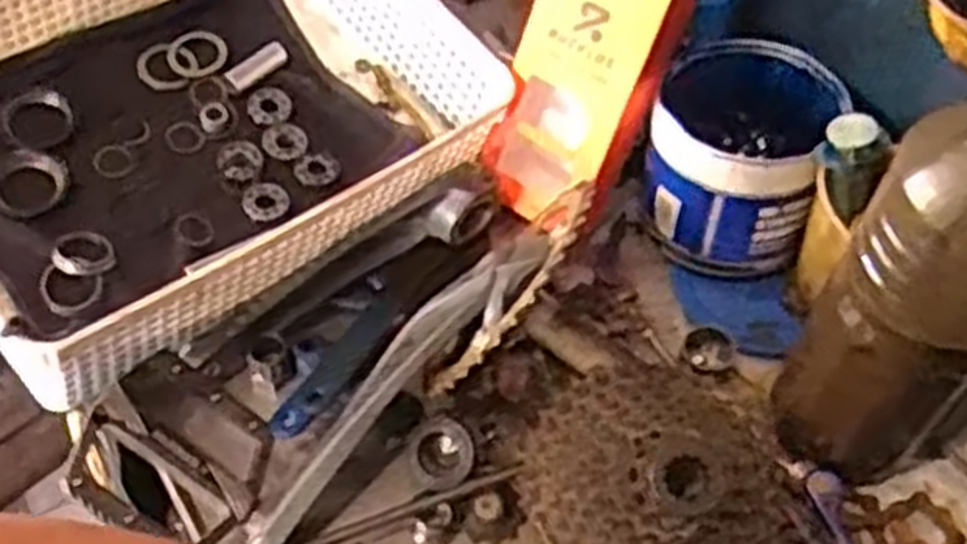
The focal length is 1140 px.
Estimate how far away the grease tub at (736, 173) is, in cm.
66.0
